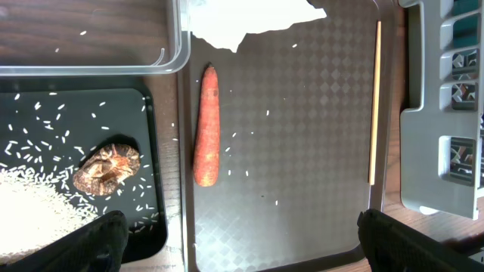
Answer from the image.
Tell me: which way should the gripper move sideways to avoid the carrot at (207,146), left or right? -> right
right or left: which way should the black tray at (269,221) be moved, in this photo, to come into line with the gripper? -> left
